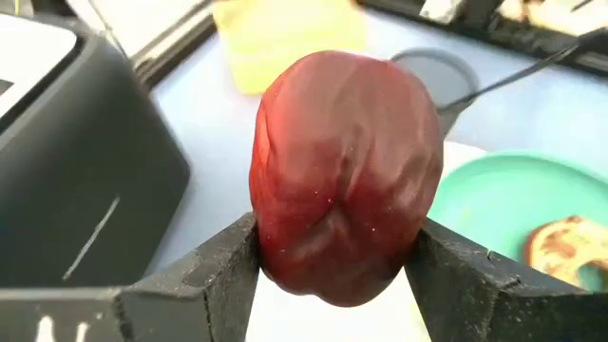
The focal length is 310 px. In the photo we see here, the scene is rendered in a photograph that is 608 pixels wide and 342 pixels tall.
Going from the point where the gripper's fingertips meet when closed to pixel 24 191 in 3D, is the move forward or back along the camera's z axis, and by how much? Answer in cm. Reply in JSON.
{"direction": "forward", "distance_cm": 4.9}

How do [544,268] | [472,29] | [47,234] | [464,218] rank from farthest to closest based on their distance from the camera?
[472,29] > [464,218] > [544,268] > [47,234]

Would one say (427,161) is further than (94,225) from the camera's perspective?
No

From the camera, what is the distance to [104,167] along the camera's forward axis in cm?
20.5

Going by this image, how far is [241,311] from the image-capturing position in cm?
7.8

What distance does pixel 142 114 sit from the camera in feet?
0.753

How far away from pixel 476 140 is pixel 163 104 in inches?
16.04

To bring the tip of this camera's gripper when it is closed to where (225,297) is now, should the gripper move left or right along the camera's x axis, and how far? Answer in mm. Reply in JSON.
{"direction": "left", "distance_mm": 27}

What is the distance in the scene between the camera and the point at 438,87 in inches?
12.24

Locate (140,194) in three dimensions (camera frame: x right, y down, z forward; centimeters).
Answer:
(-13.4, 1.6, 24.7)

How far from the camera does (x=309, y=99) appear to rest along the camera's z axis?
0.267 feet

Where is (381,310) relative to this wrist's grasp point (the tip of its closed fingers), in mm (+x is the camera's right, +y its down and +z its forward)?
(58, 104, 168)

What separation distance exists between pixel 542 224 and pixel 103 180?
391mm

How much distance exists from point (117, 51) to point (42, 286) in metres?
0.152

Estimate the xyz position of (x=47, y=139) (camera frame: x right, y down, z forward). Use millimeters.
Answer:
(-141, -19, 166)

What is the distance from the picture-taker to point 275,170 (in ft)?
0.277

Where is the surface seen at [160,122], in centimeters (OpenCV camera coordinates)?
(-12.1, -4.3, 25.3)

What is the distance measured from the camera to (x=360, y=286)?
96 mm

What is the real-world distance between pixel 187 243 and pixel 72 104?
174 mm

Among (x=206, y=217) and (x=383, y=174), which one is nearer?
(x=383, y=174)

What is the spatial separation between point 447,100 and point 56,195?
31.7cm

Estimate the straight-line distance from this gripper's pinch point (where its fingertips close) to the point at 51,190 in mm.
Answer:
167

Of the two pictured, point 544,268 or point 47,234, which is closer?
point 47,234

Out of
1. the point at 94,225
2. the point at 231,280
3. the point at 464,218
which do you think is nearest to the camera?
the point at 231,280

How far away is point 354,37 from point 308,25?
0.319 feet

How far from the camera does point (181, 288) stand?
0.057 metres

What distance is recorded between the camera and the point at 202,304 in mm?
54
